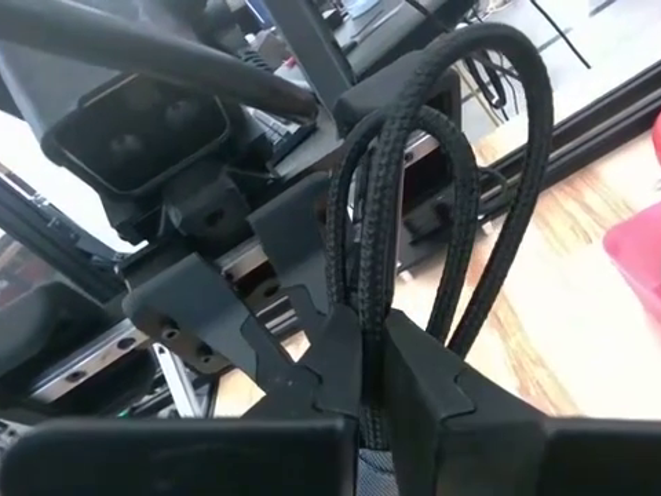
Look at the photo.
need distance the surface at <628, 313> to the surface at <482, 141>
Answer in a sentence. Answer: The distance separating the surface at <628, 313> and the surface at <482, 141> is roughly 35.2 cm.
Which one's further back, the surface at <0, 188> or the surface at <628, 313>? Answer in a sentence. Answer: From the camera's viewpoint, the farther of the surface at <0, 188> and the surface at <628, 313> is the surface at <0, 188>.
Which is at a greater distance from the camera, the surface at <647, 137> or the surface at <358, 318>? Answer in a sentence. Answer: Of the pair the surface at <647, 137> and the surface at <358, 318>, the one farther out is the surface at <647, 137>.
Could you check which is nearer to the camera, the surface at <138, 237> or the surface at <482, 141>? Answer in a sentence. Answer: Of the surface at <138, 237> and the surface at <482, 141>, nearest the camera position is the surface at <138, 237>.
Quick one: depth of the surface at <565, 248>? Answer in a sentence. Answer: The distance from the camera to the surface at <565, 248> is 42.5 cm.
